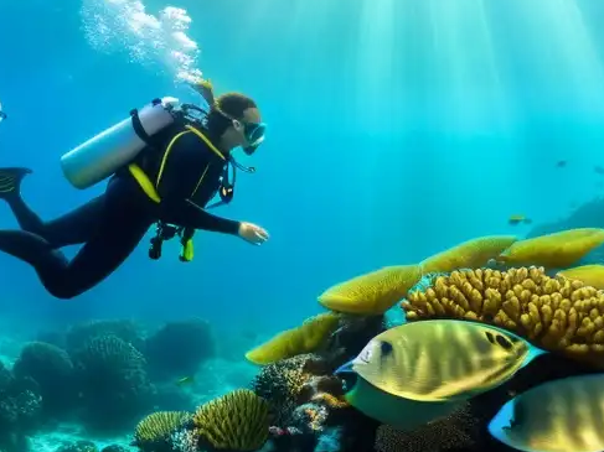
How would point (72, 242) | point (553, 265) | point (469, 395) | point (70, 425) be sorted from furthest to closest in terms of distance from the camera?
point (70, 425) > point (72, 242) > point (553, 265) > point (469, 395)

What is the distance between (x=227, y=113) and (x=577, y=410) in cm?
350

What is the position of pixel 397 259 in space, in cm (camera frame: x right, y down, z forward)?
(981, 303, 6651)

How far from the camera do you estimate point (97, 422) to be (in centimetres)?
1369

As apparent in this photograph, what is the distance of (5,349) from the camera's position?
22.8 m

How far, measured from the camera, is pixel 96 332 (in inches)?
803

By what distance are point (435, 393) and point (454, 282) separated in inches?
49.7

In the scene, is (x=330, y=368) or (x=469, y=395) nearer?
(x=469, y=395)

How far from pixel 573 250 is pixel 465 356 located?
7.56 feet

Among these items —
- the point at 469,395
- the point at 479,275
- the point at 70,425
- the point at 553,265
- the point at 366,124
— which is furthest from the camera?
the point at 366,124

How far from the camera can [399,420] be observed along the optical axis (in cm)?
345

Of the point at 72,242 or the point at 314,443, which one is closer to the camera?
the point at 314,443

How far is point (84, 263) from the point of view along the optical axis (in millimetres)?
5642

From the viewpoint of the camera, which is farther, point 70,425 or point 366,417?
point 70,425

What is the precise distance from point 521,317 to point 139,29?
3971 centimetres

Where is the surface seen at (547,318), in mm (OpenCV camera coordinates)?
(1352, 484, 3627)

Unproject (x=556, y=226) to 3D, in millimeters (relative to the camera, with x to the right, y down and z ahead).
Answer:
(9367, -158, 23701)

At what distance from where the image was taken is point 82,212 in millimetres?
6278

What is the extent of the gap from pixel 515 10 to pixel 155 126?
3582cm

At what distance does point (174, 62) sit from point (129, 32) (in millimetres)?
4387

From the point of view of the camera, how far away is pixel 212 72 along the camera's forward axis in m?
46.5

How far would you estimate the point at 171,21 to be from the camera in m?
36.6

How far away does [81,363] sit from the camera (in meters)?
14.4
